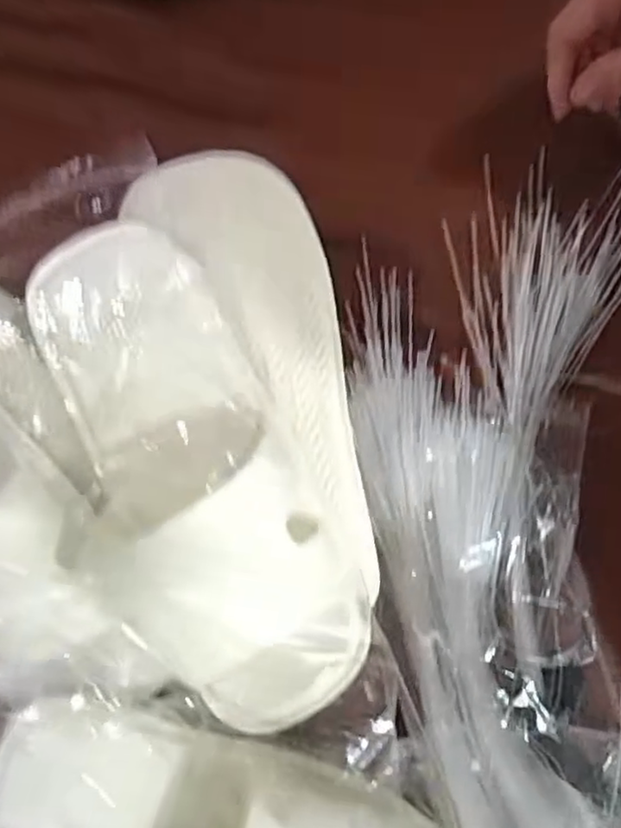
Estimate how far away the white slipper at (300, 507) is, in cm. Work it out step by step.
Edge pixels: (252, 155), (241, 732)
Actual size across the line of sight ≈ 31.4 cm
Apparent size = sqrt((252 - 241)^2 + (732 - 155)^2) = 577 px
Focal length ≈ 680 px
Distance from the camera = focal length * actual size / apparent size = 680 * 31.4 / 577 = 37.0 cm
